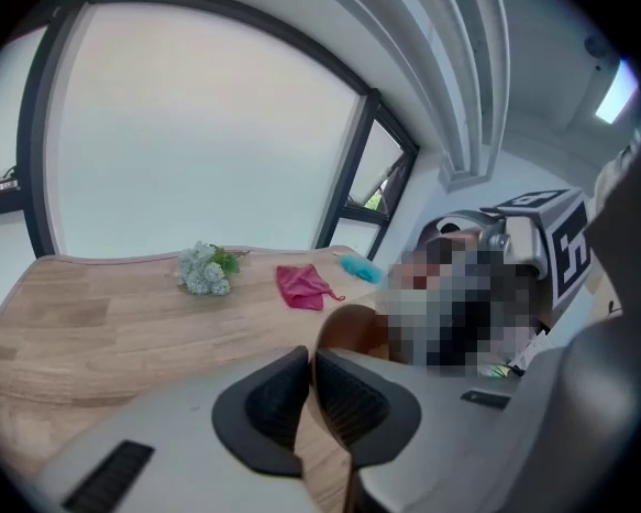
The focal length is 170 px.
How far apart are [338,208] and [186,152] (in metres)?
0.922

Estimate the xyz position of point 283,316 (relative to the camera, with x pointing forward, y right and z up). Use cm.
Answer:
(35.2, -8.3, -13.5)

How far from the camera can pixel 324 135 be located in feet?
2.895

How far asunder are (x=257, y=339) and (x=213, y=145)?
781mm

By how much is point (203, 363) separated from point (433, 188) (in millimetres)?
1966

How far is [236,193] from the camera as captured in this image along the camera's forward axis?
74.1 centimetres

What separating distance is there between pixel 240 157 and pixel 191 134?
0.789ft

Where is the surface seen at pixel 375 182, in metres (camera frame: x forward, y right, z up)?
(1.630, 0.581, 0.778)

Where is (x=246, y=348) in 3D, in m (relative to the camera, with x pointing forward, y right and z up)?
(0.251, -0.128, -0.162)

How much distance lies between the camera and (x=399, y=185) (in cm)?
161.6

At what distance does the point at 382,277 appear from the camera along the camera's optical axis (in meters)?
0.678

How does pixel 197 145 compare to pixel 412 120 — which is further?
pixel 412 120

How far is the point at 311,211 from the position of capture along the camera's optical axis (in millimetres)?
1119

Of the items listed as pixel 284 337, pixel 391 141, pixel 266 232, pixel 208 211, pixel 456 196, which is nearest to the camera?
pixel 284 337

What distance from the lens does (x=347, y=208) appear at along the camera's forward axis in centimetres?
125.2

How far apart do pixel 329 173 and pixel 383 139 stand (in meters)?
0.749

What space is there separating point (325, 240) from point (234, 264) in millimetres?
877

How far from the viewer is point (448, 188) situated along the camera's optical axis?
176.0 cm

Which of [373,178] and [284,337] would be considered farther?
[373,178]

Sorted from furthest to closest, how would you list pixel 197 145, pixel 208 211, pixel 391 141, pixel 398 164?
pixel 398 164
pixel 391 141
pixel 208 211
pixel 197 145

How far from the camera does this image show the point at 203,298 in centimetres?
30.6

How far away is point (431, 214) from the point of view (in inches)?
65.49

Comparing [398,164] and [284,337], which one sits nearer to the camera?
[284,337]
